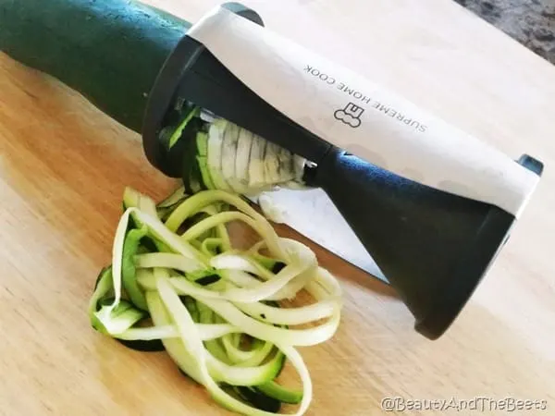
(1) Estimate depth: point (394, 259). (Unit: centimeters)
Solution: roughly 42.8 centimetres
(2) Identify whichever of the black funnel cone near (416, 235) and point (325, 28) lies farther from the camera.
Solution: point (325, 28)
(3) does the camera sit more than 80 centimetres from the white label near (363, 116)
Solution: no
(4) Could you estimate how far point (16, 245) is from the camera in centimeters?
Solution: roughly 45.8 centimetres
